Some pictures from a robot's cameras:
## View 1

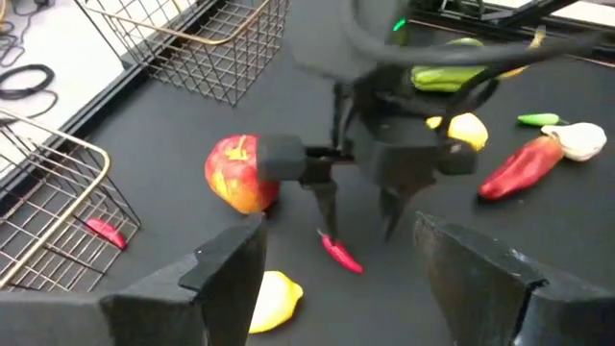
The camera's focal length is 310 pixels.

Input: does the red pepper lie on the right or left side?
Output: Right
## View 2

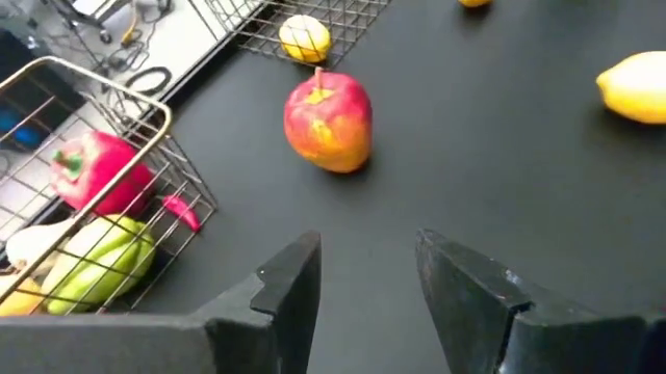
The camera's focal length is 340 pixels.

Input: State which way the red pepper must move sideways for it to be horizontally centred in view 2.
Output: Right
